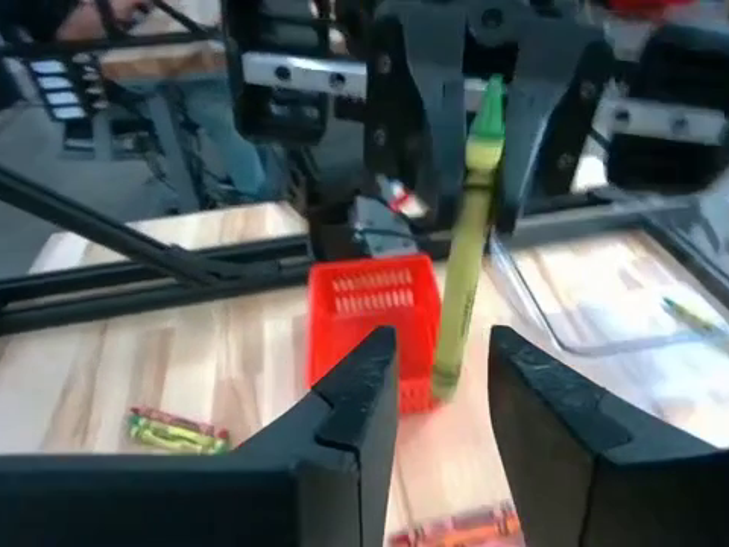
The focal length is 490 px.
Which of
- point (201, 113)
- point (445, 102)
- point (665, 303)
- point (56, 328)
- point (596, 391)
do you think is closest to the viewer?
point (596, 391)

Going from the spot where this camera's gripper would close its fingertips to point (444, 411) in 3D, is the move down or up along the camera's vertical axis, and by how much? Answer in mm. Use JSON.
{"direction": "down", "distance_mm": 94}

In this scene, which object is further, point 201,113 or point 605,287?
point 201,113

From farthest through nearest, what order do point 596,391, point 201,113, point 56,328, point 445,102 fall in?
point 201,113, point 56,328, point 445,102, point 596,391

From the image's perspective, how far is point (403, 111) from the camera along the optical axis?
160 mm

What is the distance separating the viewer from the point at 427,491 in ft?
1.141

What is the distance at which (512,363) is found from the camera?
0.085 metres

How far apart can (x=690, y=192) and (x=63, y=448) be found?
46.1cm

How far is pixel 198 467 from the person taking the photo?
1.41 inches

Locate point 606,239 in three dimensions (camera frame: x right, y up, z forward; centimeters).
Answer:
(28.4, 4.0, 55.4)

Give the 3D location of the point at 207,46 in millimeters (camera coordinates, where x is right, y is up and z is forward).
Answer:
(-410, 598, 1320)

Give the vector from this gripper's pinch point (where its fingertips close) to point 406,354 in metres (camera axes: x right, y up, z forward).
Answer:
(0.019, -0.056, 0.338)

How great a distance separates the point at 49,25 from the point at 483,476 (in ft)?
5.266

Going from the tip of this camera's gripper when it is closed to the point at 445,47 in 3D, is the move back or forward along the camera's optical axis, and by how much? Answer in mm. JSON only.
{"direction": "forward", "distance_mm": 35}

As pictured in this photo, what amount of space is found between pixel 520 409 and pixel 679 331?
1.454ft

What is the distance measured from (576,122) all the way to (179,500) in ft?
0.520

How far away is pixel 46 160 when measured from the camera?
250.5 centimetres

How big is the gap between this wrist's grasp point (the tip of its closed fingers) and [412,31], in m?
0.097

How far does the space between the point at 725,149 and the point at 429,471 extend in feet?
0.932

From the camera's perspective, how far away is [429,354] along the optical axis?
1.446 feet

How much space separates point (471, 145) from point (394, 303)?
373mm

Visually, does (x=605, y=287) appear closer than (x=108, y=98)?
Yes

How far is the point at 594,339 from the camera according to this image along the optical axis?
440 mm

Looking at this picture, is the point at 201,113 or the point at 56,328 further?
the point at 201,113

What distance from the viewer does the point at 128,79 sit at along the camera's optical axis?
4.529 feet

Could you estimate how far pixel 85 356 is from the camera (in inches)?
19.18

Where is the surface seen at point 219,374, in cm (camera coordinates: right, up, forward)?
(-12.9, -9.0, 45.4)
